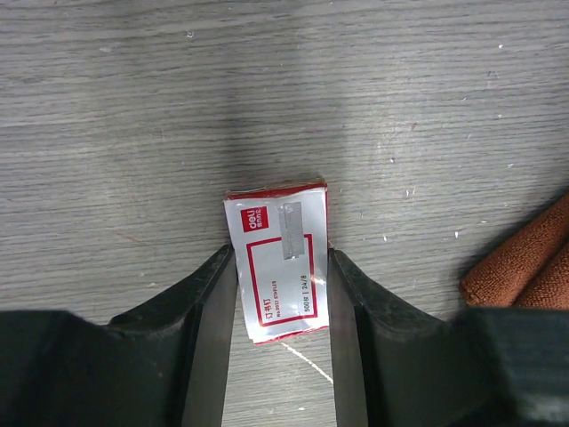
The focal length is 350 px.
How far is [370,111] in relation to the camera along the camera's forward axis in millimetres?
133

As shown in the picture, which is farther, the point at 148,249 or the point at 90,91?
the point at 148,249

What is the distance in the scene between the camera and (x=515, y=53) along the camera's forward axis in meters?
0.130

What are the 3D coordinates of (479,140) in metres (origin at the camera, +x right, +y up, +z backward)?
(0.080, 0.030, -0.142)

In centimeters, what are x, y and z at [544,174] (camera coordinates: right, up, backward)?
(11.5, 1.8, -15.2)

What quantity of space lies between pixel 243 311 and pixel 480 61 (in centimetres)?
14.3

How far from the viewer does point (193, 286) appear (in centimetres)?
9.8

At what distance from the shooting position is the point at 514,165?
14.9cm

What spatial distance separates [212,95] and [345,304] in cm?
8.6

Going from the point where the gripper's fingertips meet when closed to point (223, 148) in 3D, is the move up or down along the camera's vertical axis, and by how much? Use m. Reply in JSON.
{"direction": "up", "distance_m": 0.042}

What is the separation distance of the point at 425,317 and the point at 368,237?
3.11 inches

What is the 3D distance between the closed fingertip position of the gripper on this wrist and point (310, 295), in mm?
23

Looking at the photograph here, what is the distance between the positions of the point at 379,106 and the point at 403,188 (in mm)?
36

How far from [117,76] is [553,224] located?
7.27 inches

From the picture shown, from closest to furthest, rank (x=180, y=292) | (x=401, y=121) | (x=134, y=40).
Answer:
(x=180, y=292) < (x=134, y=40) < (x=401, y=121)

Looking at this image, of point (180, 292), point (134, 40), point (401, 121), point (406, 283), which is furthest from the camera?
point (406, 283)

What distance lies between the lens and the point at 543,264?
5.93 inches

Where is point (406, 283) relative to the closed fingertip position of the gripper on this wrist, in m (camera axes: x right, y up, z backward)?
(0.061, -0.016, -0.019)

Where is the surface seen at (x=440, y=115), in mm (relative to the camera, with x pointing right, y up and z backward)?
(61, 39, -136)

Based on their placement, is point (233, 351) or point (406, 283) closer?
point (233, 351)

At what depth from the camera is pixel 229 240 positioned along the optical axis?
0.487 feet

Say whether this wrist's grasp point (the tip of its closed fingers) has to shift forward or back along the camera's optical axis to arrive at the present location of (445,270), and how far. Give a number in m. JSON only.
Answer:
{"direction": "forward", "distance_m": 0.018}

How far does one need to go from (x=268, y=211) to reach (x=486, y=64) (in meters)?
0.099

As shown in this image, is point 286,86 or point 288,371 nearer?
point 286,86

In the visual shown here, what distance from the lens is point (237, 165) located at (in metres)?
0.136

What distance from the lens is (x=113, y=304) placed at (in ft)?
0.509

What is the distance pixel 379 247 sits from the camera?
158 millimetres
